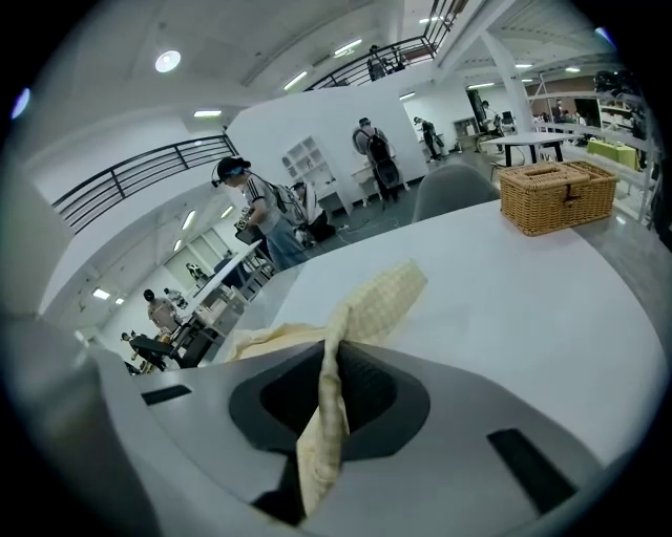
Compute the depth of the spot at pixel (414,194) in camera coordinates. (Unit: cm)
262.5 cm
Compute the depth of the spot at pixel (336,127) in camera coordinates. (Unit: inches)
107.3 in
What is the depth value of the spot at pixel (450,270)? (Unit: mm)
256 mm
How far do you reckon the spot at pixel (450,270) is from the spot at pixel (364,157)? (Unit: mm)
3643 mm
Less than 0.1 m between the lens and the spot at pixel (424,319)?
No
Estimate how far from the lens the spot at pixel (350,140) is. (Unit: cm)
284.6 cm
